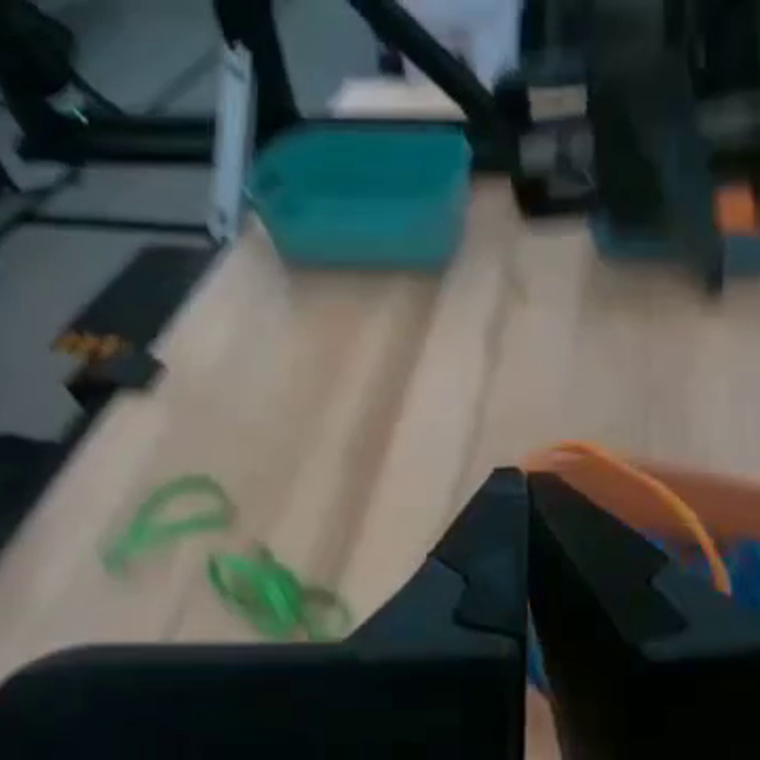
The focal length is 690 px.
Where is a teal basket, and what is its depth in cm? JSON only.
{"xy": [359, 188], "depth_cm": 55.2}
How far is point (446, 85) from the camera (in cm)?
54.4
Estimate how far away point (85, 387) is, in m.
0.434
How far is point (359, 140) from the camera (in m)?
0.530
